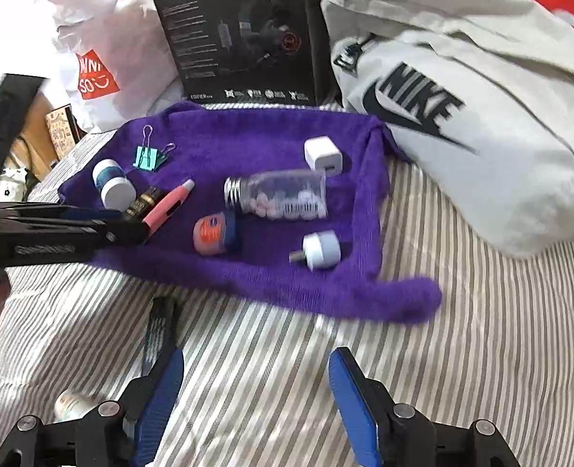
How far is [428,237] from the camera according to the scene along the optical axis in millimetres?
225

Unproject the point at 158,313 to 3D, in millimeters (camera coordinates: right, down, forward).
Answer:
(-92, 56, 190)

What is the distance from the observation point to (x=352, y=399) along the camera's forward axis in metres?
0.082

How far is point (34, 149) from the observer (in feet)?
2.129

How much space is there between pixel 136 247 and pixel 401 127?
0.251 m

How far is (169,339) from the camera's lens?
0.178 meters

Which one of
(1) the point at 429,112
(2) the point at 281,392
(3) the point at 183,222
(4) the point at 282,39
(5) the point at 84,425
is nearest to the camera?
(5) the point at 84,425

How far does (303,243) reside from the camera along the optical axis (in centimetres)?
20.3

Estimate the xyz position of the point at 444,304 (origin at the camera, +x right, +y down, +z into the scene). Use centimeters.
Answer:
(11.5, 4.6, 18.6)

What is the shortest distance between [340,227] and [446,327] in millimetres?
110

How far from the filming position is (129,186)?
266 millimetres

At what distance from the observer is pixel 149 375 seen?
8.2 centimetres

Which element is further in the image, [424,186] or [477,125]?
[424,186]

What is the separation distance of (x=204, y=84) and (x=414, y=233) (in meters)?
0.361

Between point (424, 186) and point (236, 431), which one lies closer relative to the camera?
point (236, 431)

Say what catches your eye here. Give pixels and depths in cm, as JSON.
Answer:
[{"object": "purple towel", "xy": [260, 142], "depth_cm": 31.8}, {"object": "white charger", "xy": [323, 154], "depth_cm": 25.4}, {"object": "small orange jar", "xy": [213, 233], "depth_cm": 21.5}, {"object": "small white plug", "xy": [320, 249], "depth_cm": 19.4}, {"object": "bedding", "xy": [465, 381], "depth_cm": 14.8}, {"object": "small bottle", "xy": [74, 405], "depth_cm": 12.8}]

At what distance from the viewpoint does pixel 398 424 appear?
0.065 meters

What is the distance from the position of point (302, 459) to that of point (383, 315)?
9.6 centimetres
